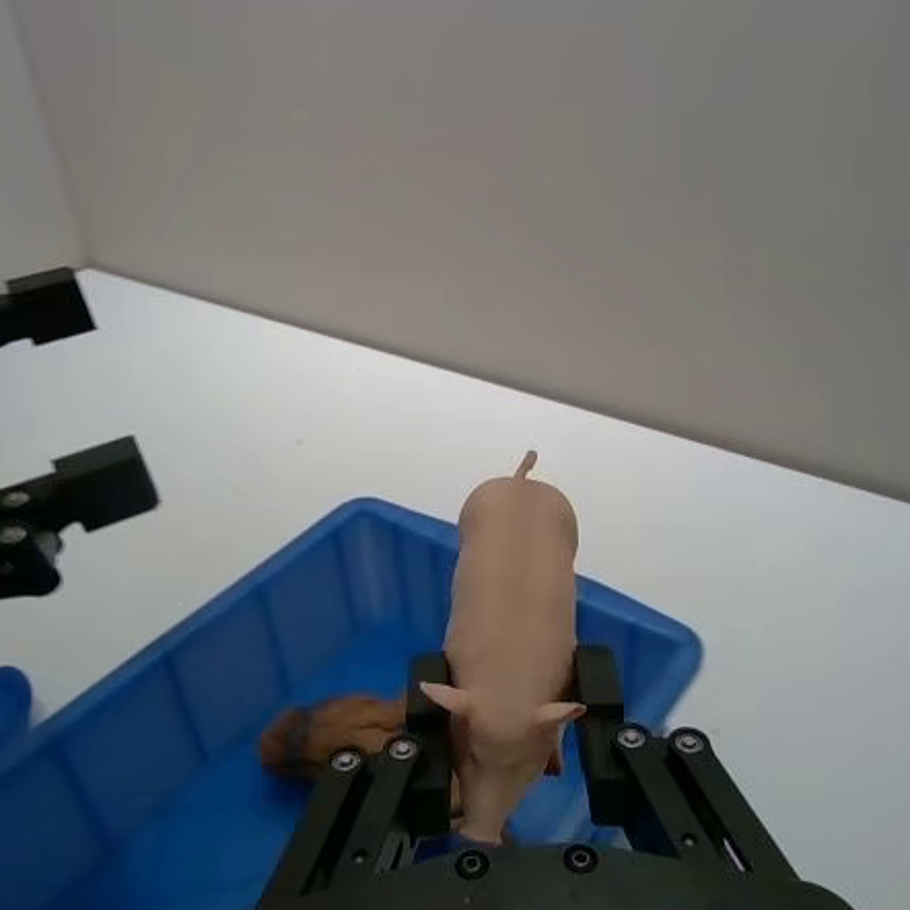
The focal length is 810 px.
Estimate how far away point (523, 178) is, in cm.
51.7
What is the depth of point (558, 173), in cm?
50.3
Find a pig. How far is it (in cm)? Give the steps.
Pixel: (513, 587)
Opposite edges: (446, 649), (575, 645)
Size in the image = √((575 - 446)² + (649 - 645)²) = 129 px
Physical size ≈ 2.7 cm
Depth = focal length × physical size / size in the image = 810 × 2.7 / 129 = 17.0 cm
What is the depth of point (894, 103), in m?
0.386
